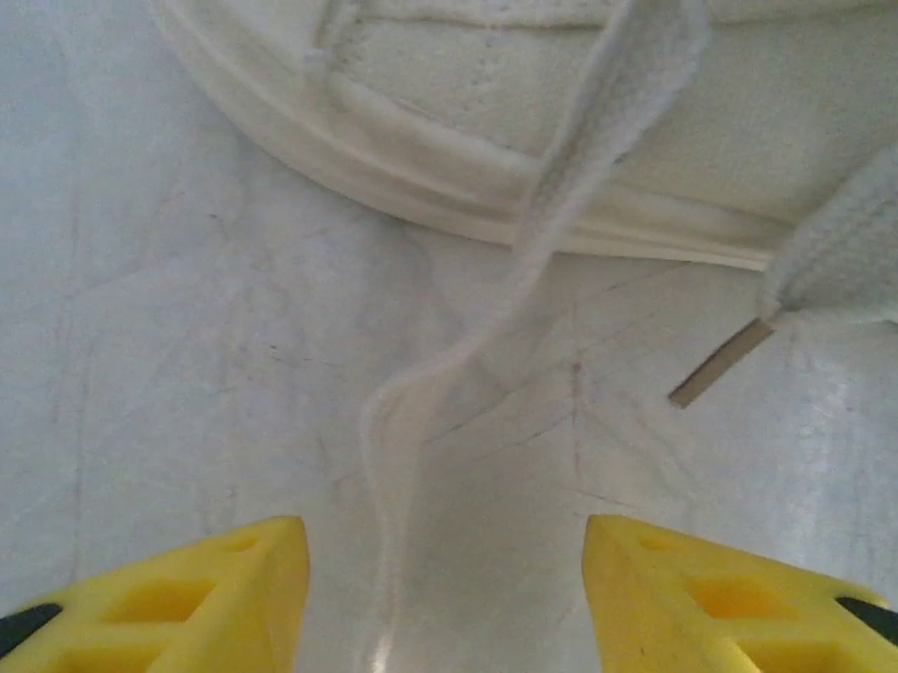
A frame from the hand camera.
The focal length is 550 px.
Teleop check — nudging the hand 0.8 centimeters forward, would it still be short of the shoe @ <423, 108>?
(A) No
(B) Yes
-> B
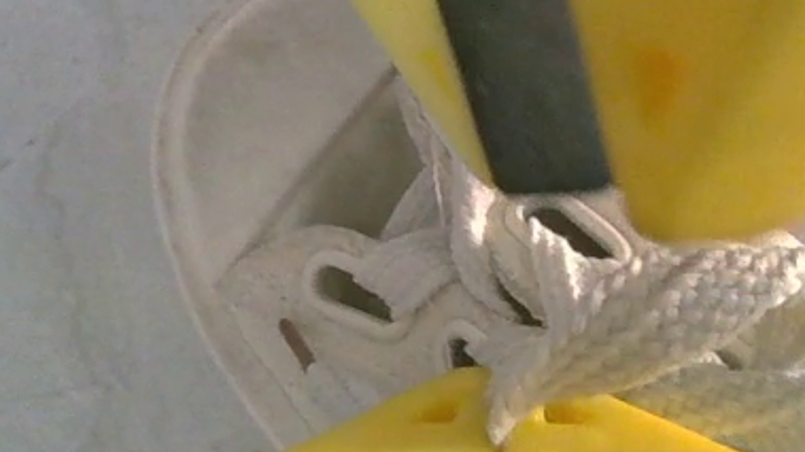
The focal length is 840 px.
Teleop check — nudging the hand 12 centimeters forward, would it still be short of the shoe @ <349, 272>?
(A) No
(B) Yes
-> A
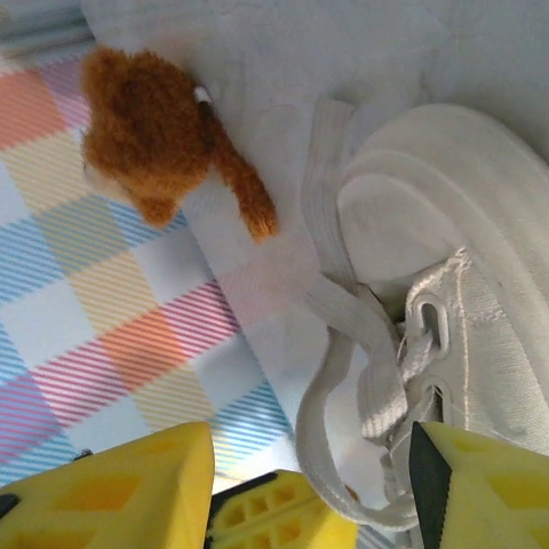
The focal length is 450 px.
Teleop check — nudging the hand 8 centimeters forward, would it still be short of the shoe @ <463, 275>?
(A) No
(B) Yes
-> A
